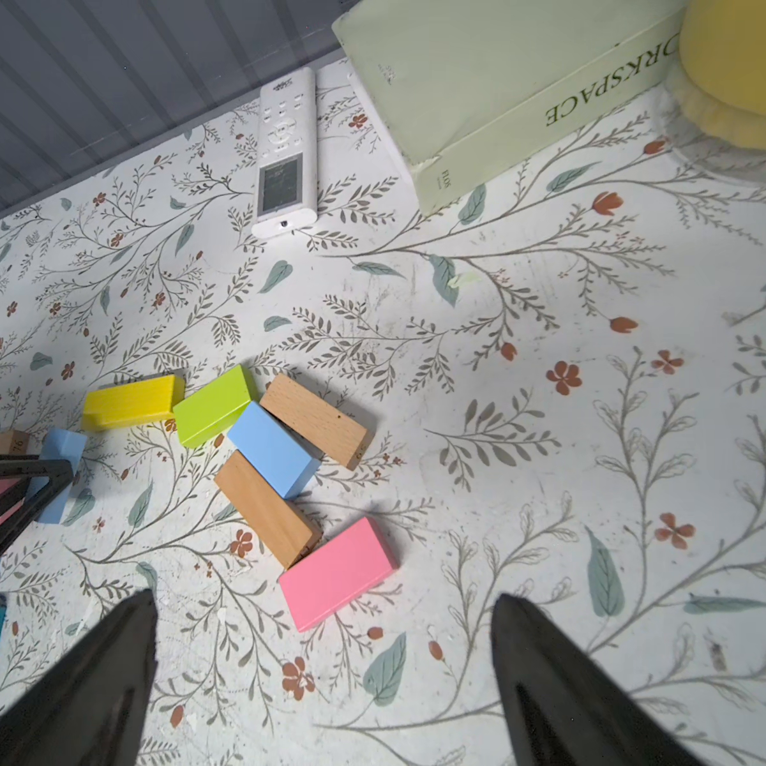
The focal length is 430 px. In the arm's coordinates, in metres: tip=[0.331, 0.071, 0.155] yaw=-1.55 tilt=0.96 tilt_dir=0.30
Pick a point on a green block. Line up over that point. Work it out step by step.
Green block: at (209, 410)
Where the gripper would land: (436, 605)
Gap right in the image ≈ -0.144 m
Gap up in the image ≈ 0.112 m
Image right, in the arm's axes = (cos(yaw), sin(yaw)) = (cos(-1.55), sin(-1.55)) = (0.021, -1.000)
Image up, in the arm's axes = (-sin(yaw), cos(yaw)) = (1.000, 0.021)
Move = gap right × image right + gap up × image up = -0.144 × (0.021, -1.000) + 0.112 × (1.000, 0.021) = (0.109, 0.146) m
Goal = tip + move = (0.331, 0.071) + (0.109, 0.146) = (0.440, 0.217) m
Length of the move = √(0.109² + 0.146²) = 0.182 m
Lined up before the move (within 0.02 m)? 0.182 ≥ 0.02, so no
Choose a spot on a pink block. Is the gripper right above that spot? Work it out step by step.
Pink block: at (349, 565)
Where the gripper would land: (436, 605)
Gap right in the image ≈ -0.042 m
Gap up in the image ≈ 0.018 m
Image right, in the arm's axes = (cos(yaw), sin(yaw)) = (cos(-1.55), sin(-1.55)) = (0.021, -1.000)
Image up, in the arm's axes = (-sin(yaw), cos(yaw)) = (1.000, 0.021)
Move = gap right × image right + gap up × image up = -0.042 × (0.021, -1.000) + 0.018 × (1.000, 0.021) = (0.017, 0.042) m
Goal = tip + move = (0.331, 0.071) + (0.017, 0.042) = (0.348, 0.113) m
Length of the move = √(0.017² + 0.042²) = 0.045 m
Lined up (within 0.02 m)? 0.045 ≥ 0.02, so no
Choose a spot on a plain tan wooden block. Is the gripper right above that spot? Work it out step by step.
Plain tan wooden block: at (285, 530)
Where the gripper would land: (436, 605)
Gap right in the image ≈ -0.081 m
Gap up in the image ≈ 0.036 m
Image right, in the arm's axes = (cos(yaw), sin(yaw)) = (cos(-1.55), sin(-1.55)) = (0.021, -1.000)
Image up, in the arm's axes = (-sin(yaw), cos(yaw)) = (1.000, 0.021)
Move = gap right × image right + gap up × image up = -0.081 × (0.021, -1.000) + 0.036 × (1.000, 0.021) = (0.034, 0.082) m
Goal = tip + move = (0.331, 0.071) + (0.034, 0.082) = (0.365, 0.153) m
Length of the move = √(0.034² + 0.082²) = 0.089 m
Lined up (within 0.02 m)? 0.089 ≥ 0.02, so no
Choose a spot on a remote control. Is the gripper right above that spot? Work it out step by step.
Remote control: at (285, 198)
Where the gripper would land: (436, 605)
Gap right in the image ≈ -0.086 m
Gap up in the image ≈ 0.266 m
Image right, in the arm's axes = (cos(yaw), sin(yaw)) = (cos(-1.55), sin(-1.55)) = (0.021, -1.000)
Image up, in the arm's axes = (-sin(yaw), cos(yaw)) = (1.000, 0.021)
Move = gap right × image right + gap up × image up = -0.086 × (0.021, -1.000) + 0.266 × (1.000, 0.021) = (0.264, 0.092) m
Goal = tip + move = (0.331, 0.071) + (0.264, 0.092) = (0.595, 0.163) m
Length of the move = √(0.264² + 0.092²) = 0.280 m
Lined up (within 0.02 m)? 0.280 ≥ 0.02, so no
